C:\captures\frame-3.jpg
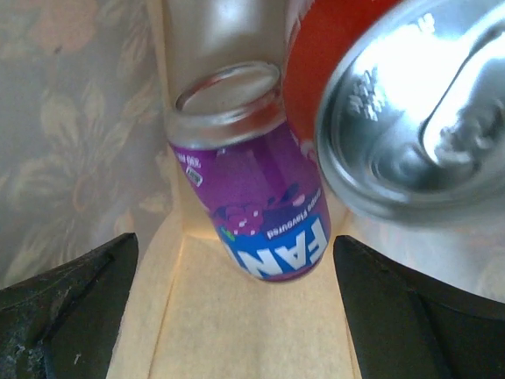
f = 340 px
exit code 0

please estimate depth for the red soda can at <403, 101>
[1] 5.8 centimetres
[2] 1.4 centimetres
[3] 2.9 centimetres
1
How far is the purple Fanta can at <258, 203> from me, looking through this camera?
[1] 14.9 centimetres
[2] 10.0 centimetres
1
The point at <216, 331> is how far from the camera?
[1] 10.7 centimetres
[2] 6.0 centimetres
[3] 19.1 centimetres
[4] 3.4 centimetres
3
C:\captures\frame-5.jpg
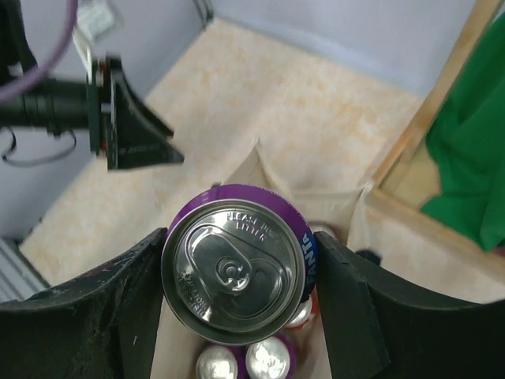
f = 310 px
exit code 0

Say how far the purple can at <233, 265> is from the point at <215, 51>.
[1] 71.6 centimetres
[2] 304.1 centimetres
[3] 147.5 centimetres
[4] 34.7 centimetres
1
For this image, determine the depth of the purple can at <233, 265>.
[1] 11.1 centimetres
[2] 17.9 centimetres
1
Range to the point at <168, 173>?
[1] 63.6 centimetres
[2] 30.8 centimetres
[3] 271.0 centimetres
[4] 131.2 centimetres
1
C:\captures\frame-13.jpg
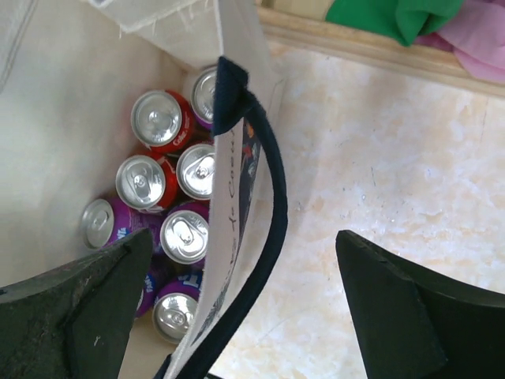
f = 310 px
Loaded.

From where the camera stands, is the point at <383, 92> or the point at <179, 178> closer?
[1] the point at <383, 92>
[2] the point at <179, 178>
2
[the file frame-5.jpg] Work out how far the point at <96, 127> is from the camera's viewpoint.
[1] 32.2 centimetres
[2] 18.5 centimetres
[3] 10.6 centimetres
1
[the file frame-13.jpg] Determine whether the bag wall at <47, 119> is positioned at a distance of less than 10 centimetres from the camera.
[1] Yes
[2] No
2
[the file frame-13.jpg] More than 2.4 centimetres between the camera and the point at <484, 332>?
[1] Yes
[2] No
1
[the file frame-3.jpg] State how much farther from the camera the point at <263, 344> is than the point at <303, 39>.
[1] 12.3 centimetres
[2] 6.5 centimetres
1
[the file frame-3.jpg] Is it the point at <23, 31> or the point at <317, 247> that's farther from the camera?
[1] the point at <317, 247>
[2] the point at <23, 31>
1
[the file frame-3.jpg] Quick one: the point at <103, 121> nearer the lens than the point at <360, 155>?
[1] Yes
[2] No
2
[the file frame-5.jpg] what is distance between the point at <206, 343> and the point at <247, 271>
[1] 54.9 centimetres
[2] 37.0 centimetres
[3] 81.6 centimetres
2
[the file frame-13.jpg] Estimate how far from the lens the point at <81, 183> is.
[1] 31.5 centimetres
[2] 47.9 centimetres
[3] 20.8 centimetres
1
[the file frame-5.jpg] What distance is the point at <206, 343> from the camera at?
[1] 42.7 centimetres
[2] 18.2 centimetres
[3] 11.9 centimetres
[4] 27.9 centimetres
1
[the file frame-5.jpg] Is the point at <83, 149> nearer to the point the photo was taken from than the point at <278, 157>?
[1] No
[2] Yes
1
